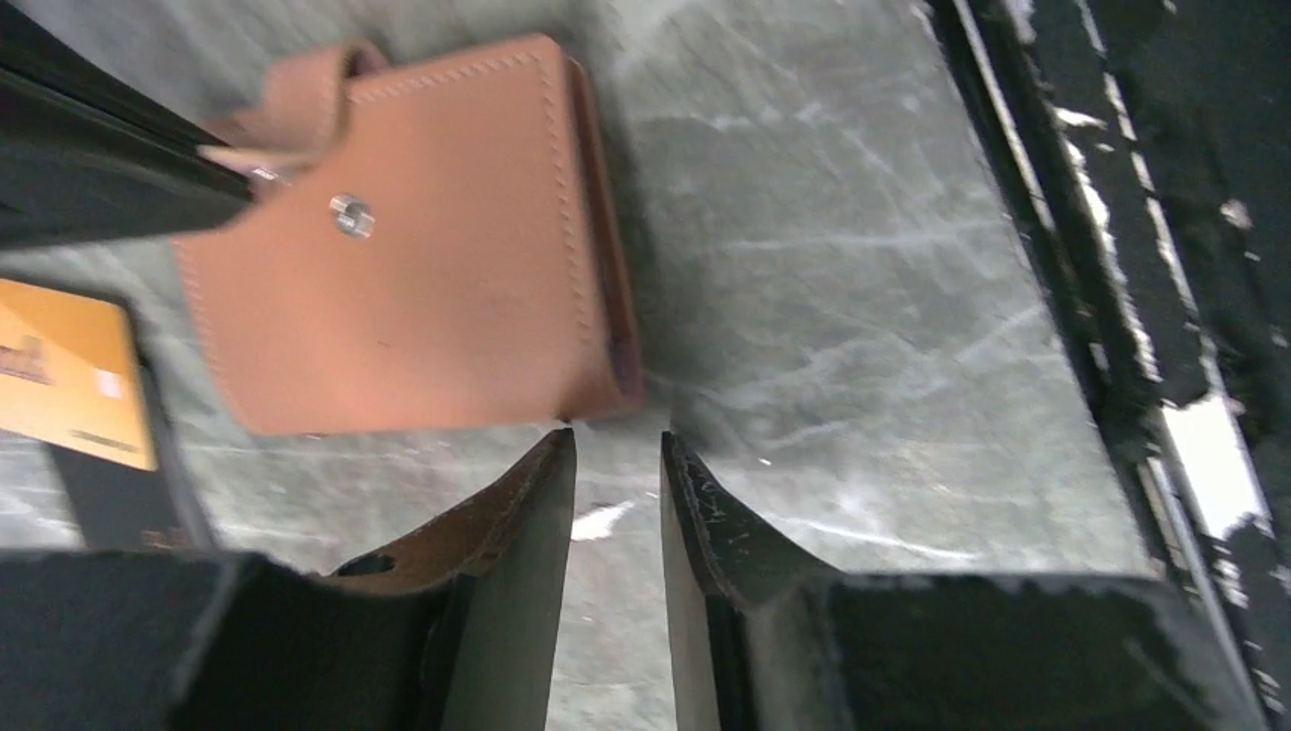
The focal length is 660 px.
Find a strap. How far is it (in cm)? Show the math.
Pixel: (280, 136)
Edges: (233, 169), (370, 44)
Size in the image = √((370 - 233)² + (169 - 44)²) = 185 px
Real size ≈ 3.8 cm
Depth = focal length · real size / size in the image = 660 · 3.8 / 185 = 13.6 cm
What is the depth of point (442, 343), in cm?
13.7
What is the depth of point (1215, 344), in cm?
11.8
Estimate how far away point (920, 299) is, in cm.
13.0
